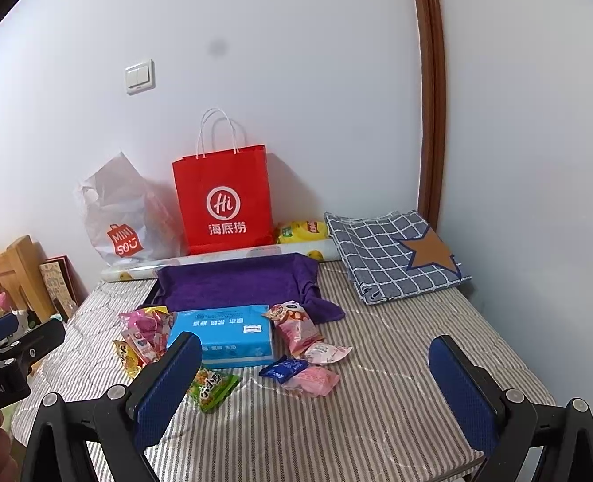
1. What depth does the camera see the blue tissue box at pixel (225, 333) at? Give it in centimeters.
Approx. 35.9 cm.
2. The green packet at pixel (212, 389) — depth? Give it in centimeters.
Approx. 30.9 cm.
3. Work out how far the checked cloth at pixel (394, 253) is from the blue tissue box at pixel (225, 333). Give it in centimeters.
Approx. 41.5 cm.
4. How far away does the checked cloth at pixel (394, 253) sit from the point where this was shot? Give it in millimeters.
Approx. 599 mm.
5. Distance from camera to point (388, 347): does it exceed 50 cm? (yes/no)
No.
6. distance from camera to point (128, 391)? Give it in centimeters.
Approx. 6.4 cm.
